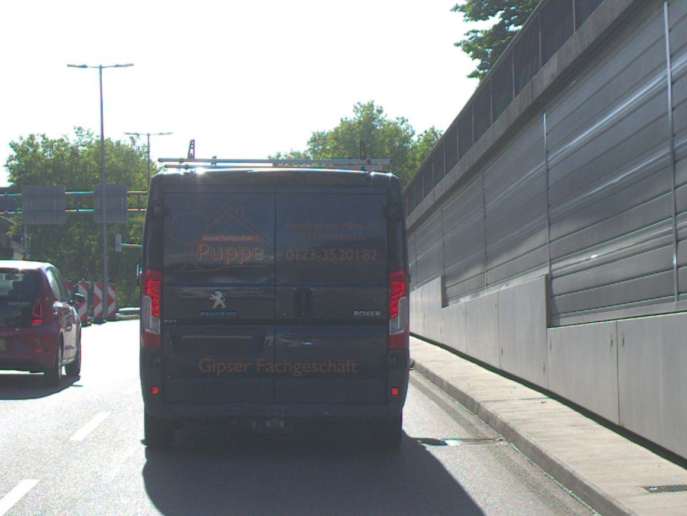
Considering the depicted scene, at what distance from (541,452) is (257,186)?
3000mm

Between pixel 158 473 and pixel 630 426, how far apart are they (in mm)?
3637

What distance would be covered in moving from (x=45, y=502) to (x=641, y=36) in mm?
5543

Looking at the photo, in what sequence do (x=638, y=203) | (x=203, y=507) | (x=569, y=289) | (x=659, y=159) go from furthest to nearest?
(x=569, y=289), (x=638, y=203), (x=659, y=159), (x=203, y=507)

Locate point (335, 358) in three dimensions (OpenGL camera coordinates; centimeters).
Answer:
(-5, -72, -1465)

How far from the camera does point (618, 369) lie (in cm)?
1590

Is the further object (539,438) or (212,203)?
(539,438)

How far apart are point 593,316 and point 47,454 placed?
4921 mm

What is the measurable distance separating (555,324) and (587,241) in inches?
81.0

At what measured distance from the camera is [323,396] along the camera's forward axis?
14.6m

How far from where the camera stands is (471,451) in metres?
16.0

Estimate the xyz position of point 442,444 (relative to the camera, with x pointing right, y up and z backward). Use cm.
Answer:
(81, -151, -1660)

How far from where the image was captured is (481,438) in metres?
17.1

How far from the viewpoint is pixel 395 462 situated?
15221 millimetres

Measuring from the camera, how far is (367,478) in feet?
46.2

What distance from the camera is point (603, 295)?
17018 mm

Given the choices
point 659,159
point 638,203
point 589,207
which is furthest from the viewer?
point 589,207

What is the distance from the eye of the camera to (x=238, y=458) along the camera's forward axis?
1547cm

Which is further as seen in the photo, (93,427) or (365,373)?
(93,427)

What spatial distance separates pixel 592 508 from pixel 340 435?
3.29m

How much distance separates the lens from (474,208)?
28711 mm

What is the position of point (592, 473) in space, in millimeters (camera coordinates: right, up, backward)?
(1615, -1388, -13210)

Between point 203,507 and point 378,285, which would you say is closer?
point 203,507
